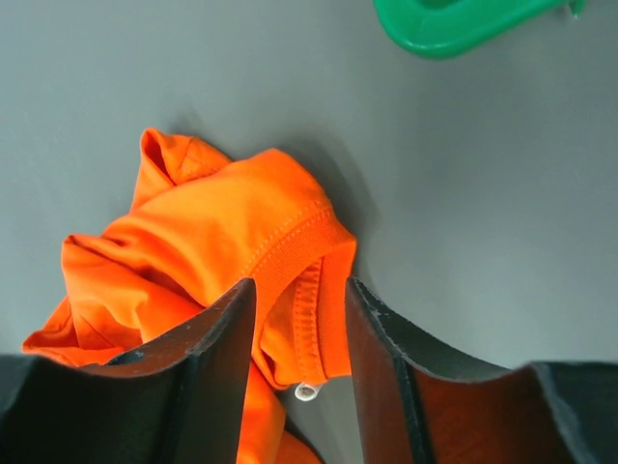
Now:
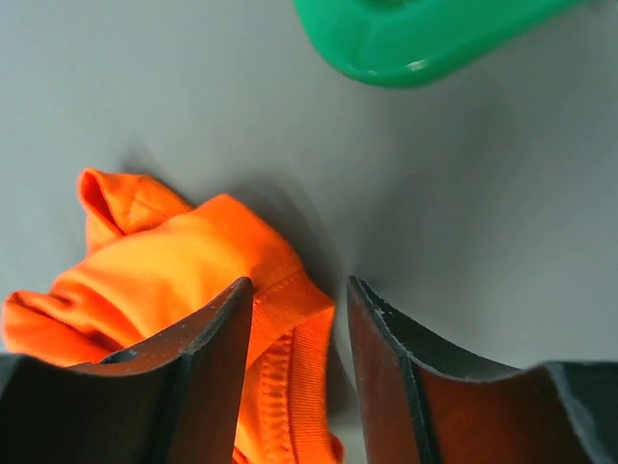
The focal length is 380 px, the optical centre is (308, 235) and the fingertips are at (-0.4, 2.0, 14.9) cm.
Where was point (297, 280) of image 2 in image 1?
[327, 216]
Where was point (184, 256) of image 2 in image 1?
[232, 201]
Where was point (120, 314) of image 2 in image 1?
[173, 250]
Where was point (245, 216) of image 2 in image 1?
[289, 164]
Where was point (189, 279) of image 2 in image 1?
[236, 219]
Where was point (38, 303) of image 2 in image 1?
[93, 243]
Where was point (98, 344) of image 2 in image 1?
[149, 280]
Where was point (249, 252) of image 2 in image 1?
[289, 195]
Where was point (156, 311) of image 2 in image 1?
[207, 245]
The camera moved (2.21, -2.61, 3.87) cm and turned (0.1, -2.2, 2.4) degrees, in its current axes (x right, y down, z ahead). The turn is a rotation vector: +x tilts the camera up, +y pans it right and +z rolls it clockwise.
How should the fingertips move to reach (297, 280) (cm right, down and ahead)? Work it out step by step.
In image 1: (327, 216)
Lens distortion: small
Without the rotation = (327, 216) rotated by (-0.1, 2.2, -2.4) degrees = (341, 216)
Parallax in y = 216 − 280 = -64 px
Pixels from centre = 216 − 235 = -19 px
Depth = (focal length × move down − pixels from centre × move ahead) / parallax = (380 × (-2.61) − (-19) × 3.87) / (-64) = (-991.8 − (-73.53)) / (-64) = -918.27 / (-64) = 14.3 cm
Right of the camera = (x − centre x) × depth / focal length = (297 − 308) × 14.3 / 380 = -0.4 cm
Down from the camera = (y − centre y) × depth / focal length = (280 − 235) × 14.3 / 380 = 1.7 cm
From the fingertips = (right, down, depth) − fingertips = (-0.4, 1.7, 14.3) − (-0.4, 2.0, 14.9) = (0.0, -0.3, -0.6) cm
Between the fingers? yes
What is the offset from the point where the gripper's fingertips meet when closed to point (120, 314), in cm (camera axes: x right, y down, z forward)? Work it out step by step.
In image 1: (173, 250)
Lens distortion: small
Without the rotation = (173, 250) rotated by (-0.1, 2.2, -2.4) degrees = (190, 256)
Parallax in x = 190 − 120 = 70 px
Pixels from centre = 190 − 308 = -118 px
Depth = (focal length × move right − pixels from centre × move ahead) / parallax = (380 × 2.21 − (-118) × 3.87) / 70 = (839.8 − (-456.66)) / 70 = 1296.46 / 70 = 18.5 cm
Right of the camera = (x − centre x) × depth / focal length = (120 − 308) × 18.5 / 380 = -9.2 cm
Down from the camera = (y − centre y) × depth / focal length = (314 − 235) × 18.5 / 380 = 3.8 cm
From the fingertips = (right, down, depth) − fingertips = (-9.2, 3.8, 18.5) − (-0.4, 2.0, 14.9) = (-8.8, 1.8, 3.6) cm
Between the fingers? no
